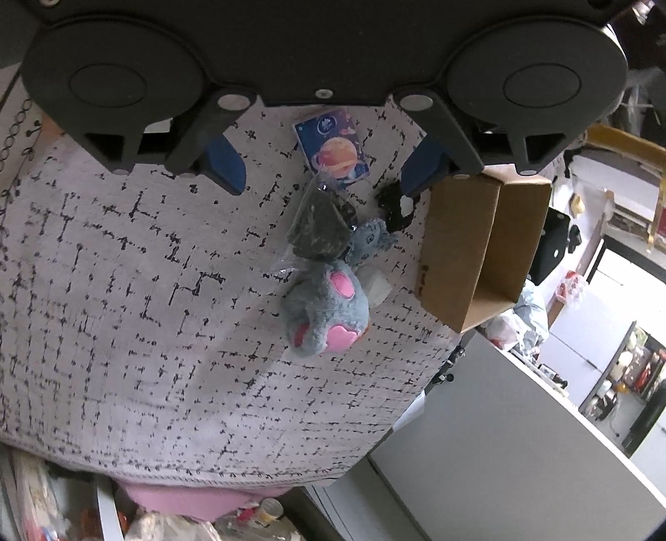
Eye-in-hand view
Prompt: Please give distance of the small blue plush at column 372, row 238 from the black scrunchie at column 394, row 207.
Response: around 0.043 m

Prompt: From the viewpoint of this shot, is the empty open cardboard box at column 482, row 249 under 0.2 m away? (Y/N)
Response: N

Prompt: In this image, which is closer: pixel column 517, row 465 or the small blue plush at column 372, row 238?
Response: the small blue plush at column 372, row 238

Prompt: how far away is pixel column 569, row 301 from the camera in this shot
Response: around 1.822 m

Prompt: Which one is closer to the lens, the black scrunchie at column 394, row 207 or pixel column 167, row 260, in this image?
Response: pixel column 167, row 260

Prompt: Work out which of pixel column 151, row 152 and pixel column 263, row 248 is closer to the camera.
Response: pixel column 151, row 152

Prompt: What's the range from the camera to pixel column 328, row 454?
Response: around 0.513 m

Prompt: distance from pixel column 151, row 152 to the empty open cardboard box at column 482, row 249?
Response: around 0.316 m

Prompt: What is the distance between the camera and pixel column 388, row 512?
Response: around 1.136 m

